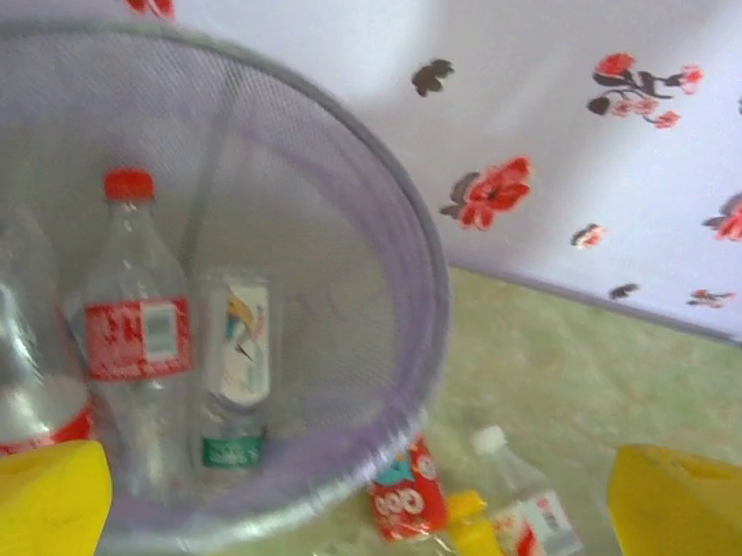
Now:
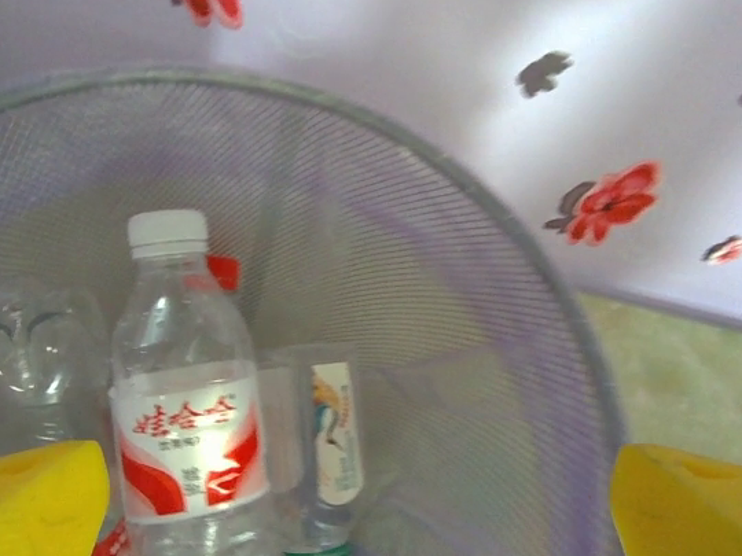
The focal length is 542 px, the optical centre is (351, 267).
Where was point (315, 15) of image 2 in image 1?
[239, 15]
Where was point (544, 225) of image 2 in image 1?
[441, 211]
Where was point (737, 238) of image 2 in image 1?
[595, 225]
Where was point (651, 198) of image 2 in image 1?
[526, 188]
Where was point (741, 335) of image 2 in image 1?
[605, 312]
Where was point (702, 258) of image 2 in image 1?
[570, 243]
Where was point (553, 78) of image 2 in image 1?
[439, 81]
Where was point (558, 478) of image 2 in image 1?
[409, 347]
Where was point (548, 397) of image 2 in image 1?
[407, 296]
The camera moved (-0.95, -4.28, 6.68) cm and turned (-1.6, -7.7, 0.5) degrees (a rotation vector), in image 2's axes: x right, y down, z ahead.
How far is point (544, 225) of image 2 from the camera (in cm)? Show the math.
Match in image 1: (441, 211)
Lens distortion: small
Corrected for the turn = (441, 211) rotated by (1.6, 7.7, -0.5) degrees = (518, 192)
Shift in y = 192 - 225 = -33 px
Pixels from centre = 192 - 267 = -75 px
Depth = (focal length * move down - pixels from centre * move ahead) / shift = (542 * (-4.28) - (-75) * 6.68) / (-33) = (-2319.76 - (-501)) / (-33) = -1818.76 / (-33) = 55.1 cm
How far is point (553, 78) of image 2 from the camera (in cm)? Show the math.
Match in image 1: (439, 81)
Lens distortion: small
Corrected for the turn = (439, 81) rotated by (1.6, 7.7, -0.5) degrees = (515, 57)
Shift in x = 515 - 553 = -38 px
Pixels from centre = 515 - 351 = 164 px
Depth = (focal length * move right - pixels from centre * move ahead) / shift = (542 * (-0.95) - 164 * 6.68) / (-38) = (-514.9 - 1095.52) / (-38) = -1610.42 / (-38) = 42.4 cm
